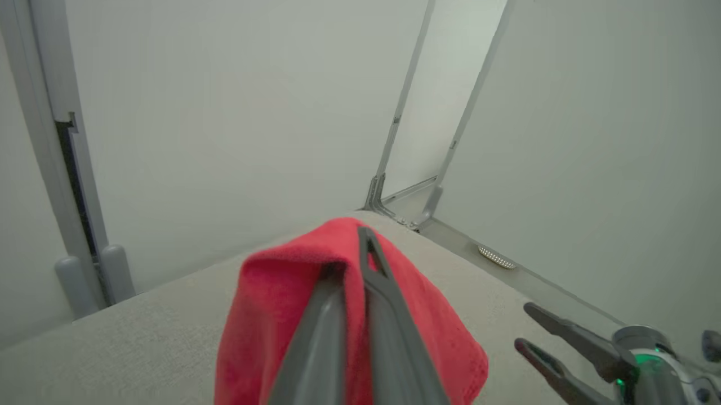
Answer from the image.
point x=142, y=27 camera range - 0.415 metres
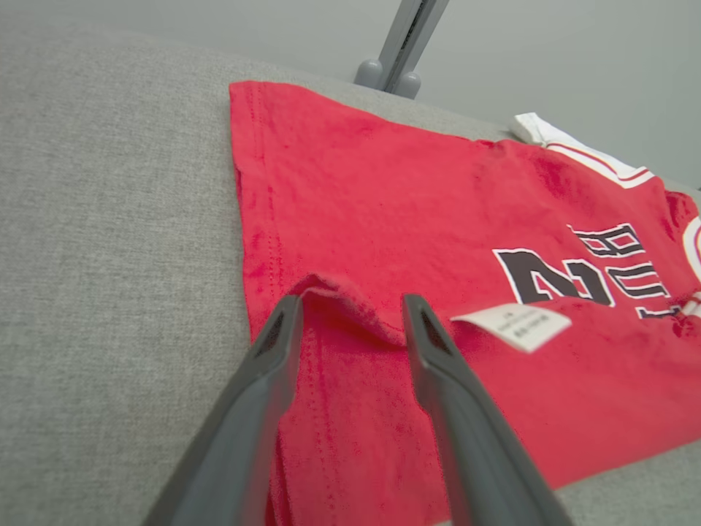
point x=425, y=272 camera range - 0.189 metres
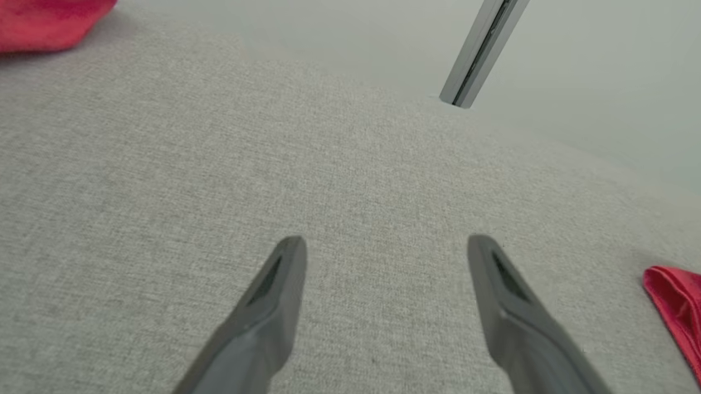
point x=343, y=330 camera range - 0.161 metres
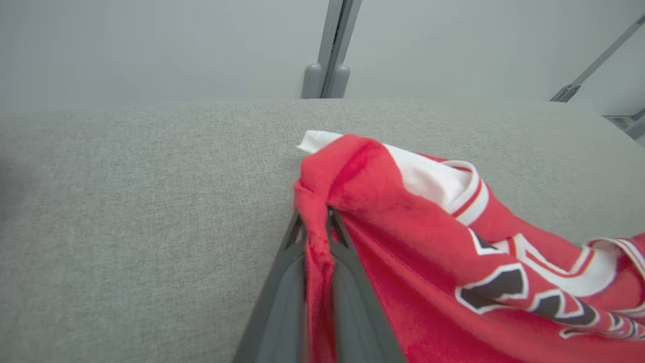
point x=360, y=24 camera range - 0.524 metres
